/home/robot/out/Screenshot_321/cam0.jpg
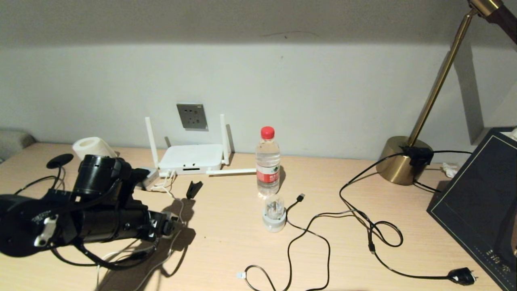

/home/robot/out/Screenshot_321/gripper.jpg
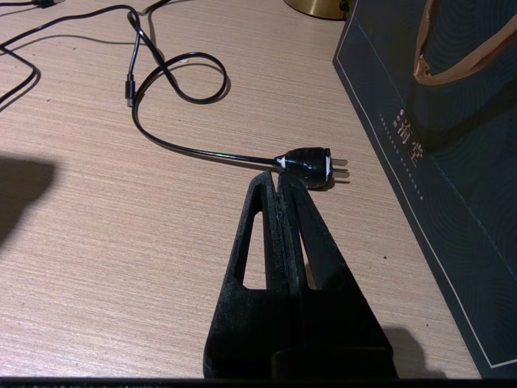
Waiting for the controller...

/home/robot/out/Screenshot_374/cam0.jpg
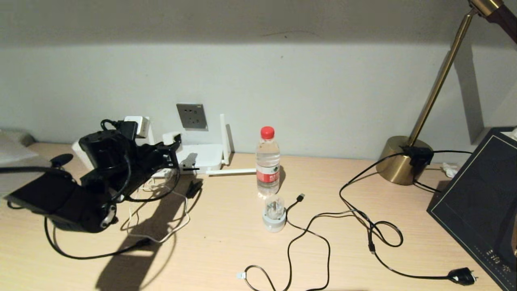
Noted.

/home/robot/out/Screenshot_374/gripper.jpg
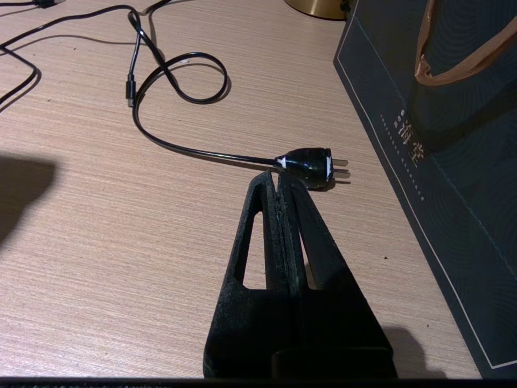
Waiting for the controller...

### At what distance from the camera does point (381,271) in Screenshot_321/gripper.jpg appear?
22.9 cm.

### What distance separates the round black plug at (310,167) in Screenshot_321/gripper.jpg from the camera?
24.8 cm.

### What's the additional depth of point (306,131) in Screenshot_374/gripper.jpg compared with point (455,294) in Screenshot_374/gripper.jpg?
8.5 cm.

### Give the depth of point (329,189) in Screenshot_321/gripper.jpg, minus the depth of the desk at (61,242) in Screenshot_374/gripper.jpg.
4.6 cm.

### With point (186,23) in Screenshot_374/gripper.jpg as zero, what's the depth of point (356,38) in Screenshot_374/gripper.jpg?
-7.6 cm.

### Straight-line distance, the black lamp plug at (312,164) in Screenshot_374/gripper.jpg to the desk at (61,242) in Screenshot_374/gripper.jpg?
17.6 cm.

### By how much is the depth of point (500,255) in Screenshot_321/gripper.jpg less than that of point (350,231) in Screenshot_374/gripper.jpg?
6.6 cm.

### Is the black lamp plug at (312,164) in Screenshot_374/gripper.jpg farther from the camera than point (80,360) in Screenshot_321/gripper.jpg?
Yes.

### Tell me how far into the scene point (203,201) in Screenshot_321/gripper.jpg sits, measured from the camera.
24.6 cm.

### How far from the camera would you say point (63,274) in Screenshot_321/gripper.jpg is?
20.6 cm.

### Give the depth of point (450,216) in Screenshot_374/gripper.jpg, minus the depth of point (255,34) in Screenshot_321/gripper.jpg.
-16.5 cm.

